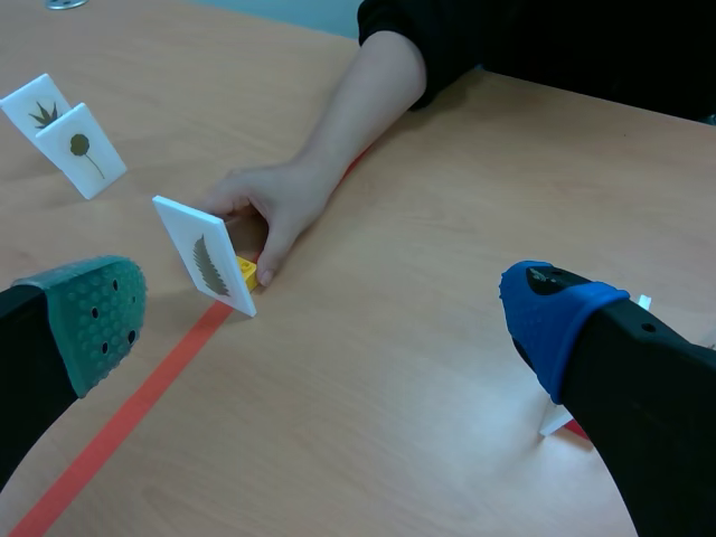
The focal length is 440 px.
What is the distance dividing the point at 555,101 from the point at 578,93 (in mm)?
69

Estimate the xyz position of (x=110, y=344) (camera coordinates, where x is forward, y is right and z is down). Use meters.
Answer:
(0.101, -0.059, 0.018)

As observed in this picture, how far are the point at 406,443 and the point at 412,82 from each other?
36.1 centimetres

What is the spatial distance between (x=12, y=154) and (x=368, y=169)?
44.5cm

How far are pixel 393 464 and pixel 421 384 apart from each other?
0.065 meters

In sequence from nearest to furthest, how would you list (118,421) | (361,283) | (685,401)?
1. (685,401)
2. (118,421)
3. (361,283)

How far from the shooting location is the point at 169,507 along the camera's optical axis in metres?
0.296

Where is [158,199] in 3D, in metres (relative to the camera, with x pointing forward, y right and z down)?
(0.318, -0.151, -0.049)

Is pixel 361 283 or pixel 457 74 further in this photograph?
pixel 457 74

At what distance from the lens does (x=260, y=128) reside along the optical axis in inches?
22.08

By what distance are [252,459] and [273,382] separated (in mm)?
60

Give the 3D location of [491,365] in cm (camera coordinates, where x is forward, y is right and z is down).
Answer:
(35.4, 10.3, 8.0)

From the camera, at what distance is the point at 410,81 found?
1.536 feet

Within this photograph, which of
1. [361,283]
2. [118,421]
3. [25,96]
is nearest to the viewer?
[118,421]

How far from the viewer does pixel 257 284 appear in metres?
0.408

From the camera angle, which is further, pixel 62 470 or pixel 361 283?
pixel 361 283

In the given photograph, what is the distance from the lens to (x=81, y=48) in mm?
707

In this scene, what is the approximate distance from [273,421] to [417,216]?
24.5 centimetres

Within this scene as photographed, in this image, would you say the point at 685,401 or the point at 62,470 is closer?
the point at 685,401

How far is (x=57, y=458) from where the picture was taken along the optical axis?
1.037 feet

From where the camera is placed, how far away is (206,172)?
1.669 feet

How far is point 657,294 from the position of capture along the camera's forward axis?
1.279ft

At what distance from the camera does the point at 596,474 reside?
0.988 ft
